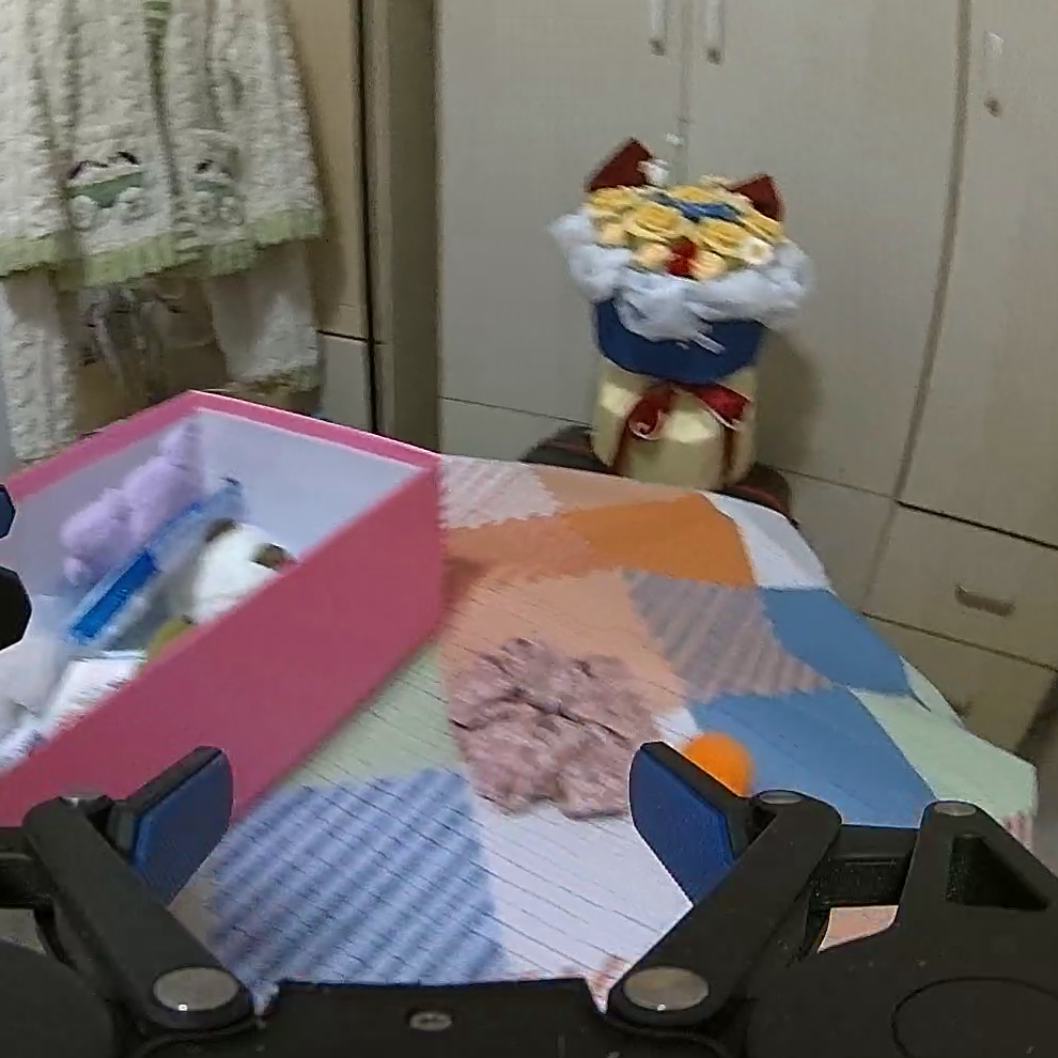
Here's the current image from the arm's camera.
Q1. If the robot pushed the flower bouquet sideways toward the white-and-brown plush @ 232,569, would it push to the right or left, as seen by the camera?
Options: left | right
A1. left

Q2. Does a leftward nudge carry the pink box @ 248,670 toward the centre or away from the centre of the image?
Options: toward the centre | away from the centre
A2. away from the centre

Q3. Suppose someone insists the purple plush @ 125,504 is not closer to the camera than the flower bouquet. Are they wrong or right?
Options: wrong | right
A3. wrong

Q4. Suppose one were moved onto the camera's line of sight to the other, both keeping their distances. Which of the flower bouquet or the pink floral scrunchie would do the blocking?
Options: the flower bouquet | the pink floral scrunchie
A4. the pink floral scrunchie

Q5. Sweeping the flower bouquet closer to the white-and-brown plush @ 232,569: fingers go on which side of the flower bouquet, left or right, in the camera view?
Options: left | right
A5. right

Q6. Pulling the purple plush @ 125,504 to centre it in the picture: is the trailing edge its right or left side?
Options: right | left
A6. left

